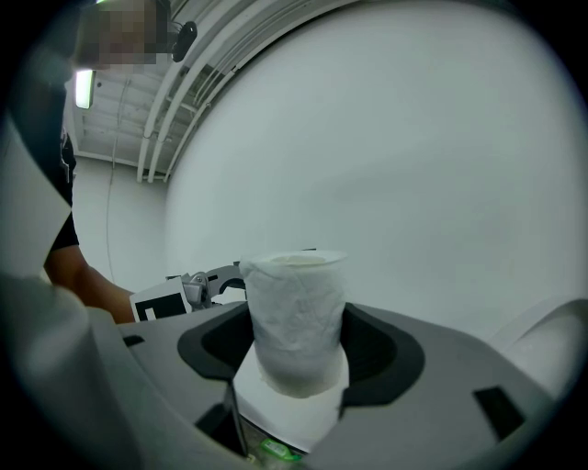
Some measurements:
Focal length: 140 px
### which is nearer, the spot at pixel (167, 207) or the spot at pixel (277, 286)
(A) the spot at pixel (277, 286)
(B) the spot at pixel (167, 207)
A

### How far away does the spot at pixel (278, 145) sit from the point where this was shot?
(A) 2459 mm
(B) 694 mm
(C) 1307 mm
(D) 369 mm
D

### Find the distance between the spot at pixel (196, 182) and the spot at pixel (367, 193).
(A) 481 mm
(B) 992 mm
(C) 234 mm
B

### How far into the scene is the spot at pixel (367, 193), counting from the camera?
(A) 773 mm
(B) 237 mm
(C) 428 mm
(D) 1396 mm
B

